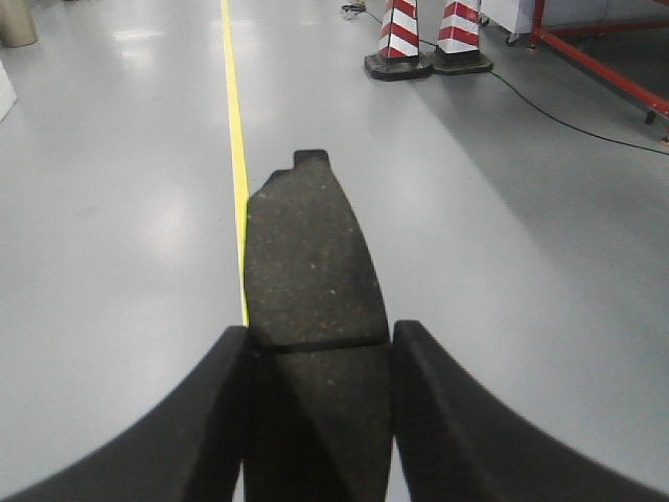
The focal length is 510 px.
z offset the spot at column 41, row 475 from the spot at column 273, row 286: 1.03 m
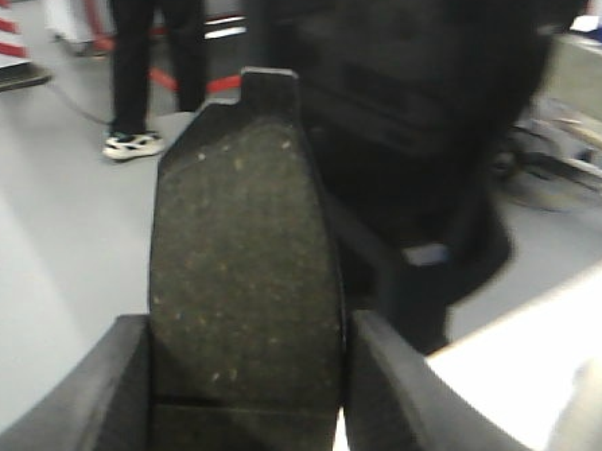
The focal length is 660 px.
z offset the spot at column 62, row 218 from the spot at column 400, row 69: 1.37 m
